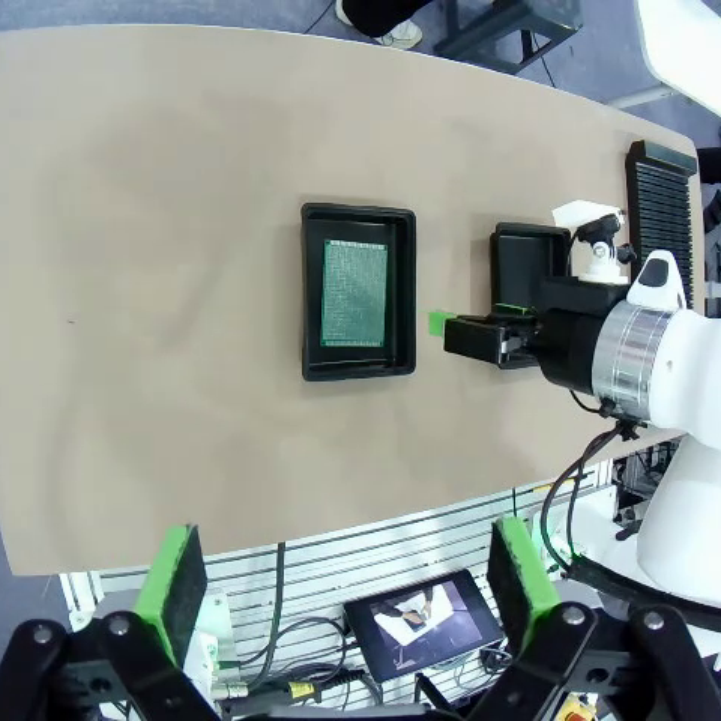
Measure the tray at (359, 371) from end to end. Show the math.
Actual span ~ 18.9 cm
Endpoints: (358, 206), (358, 377)
Apparent span = 377 - 206 = 171 px
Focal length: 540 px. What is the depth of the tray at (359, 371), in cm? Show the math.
Depth = focal length * actual span / apparent span = 540 * 18.9 / 171 = 59.7 cm
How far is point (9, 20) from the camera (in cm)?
104.5
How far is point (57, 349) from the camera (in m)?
0.49
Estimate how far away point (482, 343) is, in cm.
42.0
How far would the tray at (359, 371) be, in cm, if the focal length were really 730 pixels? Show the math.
Depth = focal length * actual span / apparent span = 730 * 18.9 / 171 = 80.7 cm
